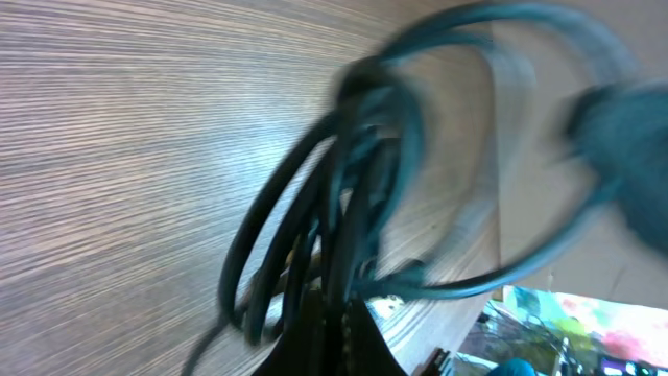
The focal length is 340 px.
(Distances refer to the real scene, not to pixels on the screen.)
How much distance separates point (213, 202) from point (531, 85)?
730 millimetres

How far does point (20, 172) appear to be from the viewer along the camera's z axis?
167 mm

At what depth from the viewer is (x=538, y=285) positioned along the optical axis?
81.5cm

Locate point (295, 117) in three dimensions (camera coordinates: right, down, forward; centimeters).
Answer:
(-3.6, -6.4, 30.6)

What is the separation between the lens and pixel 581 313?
218.3 cm

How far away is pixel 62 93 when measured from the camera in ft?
0.585

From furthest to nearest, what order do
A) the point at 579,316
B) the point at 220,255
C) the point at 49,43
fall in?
the point at 579,316 > the point at 220,255 > the point at 49,43

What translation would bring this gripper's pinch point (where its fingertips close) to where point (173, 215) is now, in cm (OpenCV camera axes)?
(-10.7, -1.6, 12.9)

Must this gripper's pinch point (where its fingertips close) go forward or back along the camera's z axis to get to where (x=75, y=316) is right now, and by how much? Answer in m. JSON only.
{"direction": "forward", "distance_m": 0.090}

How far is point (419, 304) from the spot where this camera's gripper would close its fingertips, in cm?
44.9

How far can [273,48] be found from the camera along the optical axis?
0.285m

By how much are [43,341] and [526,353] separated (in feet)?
8.579

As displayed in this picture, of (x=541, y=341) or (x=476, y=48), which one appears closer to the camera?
(x=476, y=48)

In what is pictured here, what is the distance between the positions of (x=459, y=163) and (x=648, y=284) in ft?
1.594

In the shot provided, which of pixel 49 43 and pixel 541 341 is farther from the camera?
pixel 541 341

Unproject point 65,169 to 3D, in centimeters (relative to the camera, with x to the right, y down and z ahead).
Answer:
(-14.5, -1.0, 18.0)

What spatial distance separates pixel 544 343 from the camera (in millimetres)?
2197

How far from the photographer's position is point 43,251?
0.174 meters

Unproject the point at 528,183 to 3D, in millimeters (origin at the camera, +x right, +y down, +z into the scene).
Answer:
(443, -13, 771)

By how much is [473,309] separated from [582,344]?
6.837ft

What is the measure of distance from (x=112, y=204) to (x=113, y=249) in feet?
0.087

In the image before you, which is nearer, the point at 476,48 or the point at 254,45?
the point at 254,45

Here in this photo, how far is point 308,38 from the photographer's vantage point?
0.315 m

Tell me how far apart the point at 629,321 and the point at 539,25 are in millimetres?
2210

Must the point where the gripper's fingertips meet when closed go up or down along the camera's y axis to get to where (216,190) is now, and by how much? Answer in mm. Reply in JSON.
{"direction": "up", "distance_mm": 32}

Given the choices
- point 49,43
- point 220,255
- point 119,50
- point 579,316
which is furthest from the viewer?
point 579,316

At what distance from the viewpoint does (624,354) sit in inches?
81.23
